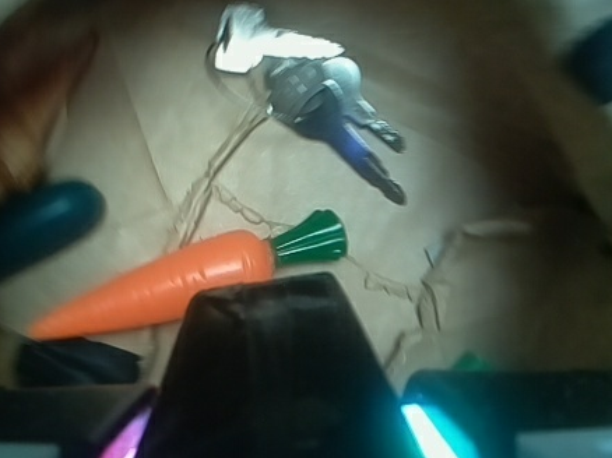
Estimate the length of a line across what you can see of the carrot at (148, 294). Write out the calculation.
Real size ≈ 13.7 cm
Edges: (37, 337), (341, 222)
Apparent size = √((341 - 37)² + (337 - 222)²) = 325 px
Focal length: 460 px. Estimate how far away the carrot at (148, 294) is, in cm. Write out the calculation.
Depth = focal length × real size / apparent size = 460 × 13.7 / 325 = 19.4 cm
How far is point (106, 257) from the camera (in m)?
0.20
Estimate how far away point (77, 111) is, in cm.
19.7
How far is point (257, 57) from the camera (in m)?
0.19
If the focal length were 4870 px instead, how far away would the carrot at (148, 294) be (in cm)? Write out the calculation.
Depth = focal length × real size / apparent size = 4870 × 13.7 / 325 = 205.3 cm
